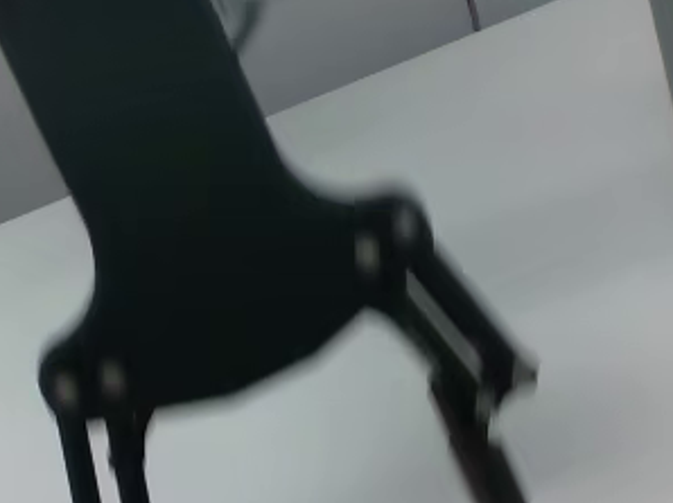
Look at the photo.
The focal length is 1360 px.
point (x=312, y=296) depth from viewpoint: 31.5 cm
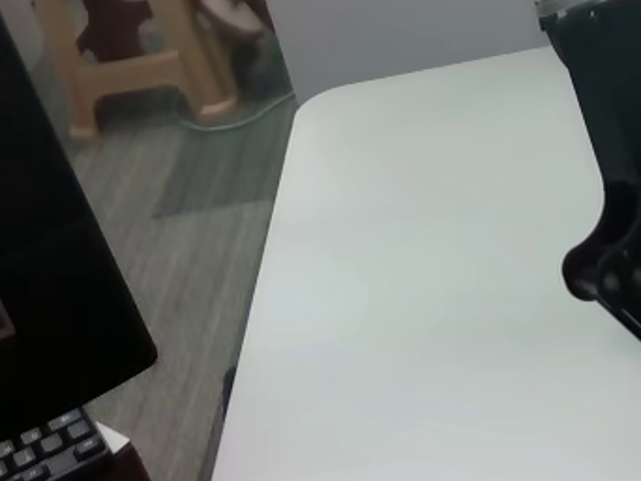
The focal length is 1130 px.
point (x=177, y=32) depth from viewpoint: 222.7 cm
